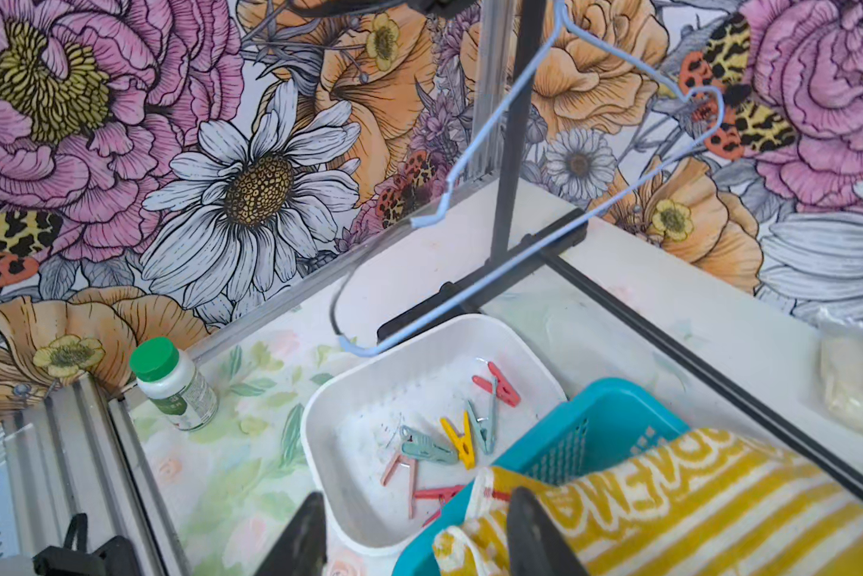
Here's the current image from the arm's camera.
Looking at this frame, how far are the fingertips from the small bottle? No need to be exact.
approx. 0.38 metres
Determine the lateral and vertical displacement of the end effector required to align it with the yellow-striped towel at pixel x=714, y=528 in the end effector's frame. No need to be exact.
0.20 metres to the right, then 0.17 metres down
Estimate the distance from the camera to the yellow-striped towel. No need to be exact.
approx. 0.27 metres
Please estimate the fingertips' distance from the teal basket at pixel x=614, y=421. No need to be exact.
approx. 0.33 metres
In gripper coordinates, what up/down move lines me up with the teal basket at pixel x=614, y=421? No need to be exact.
0.18 metres down
